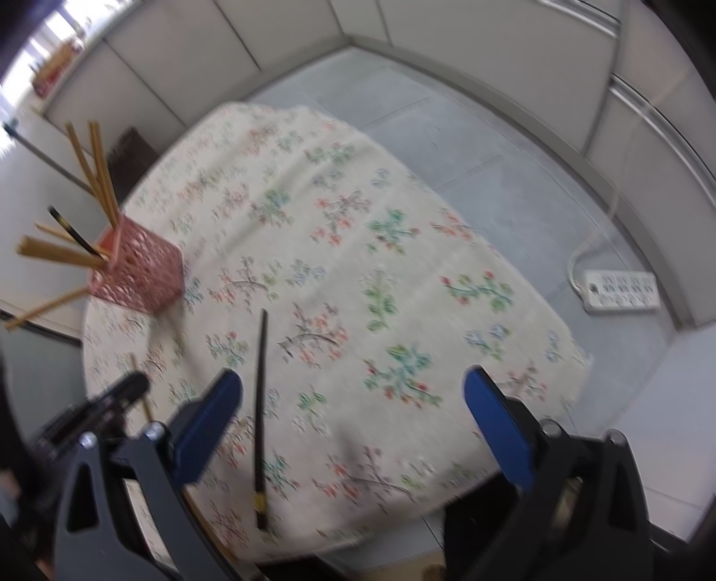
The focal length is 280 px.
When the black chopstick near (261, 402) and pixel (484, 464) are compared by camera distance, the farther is the black chopstick near (261, 402).
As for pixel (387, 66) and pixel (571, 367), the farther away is pixel (387, 66).
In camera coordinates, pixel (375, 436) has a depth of 17.2 centimetres.
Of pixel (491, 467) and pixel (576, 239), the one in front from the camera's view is pixel (491, 467).
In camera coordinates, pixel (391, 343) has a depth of 19.0 centimetres.
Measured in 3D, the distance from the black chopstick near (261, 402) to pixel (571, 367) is 24.1 centimetres.
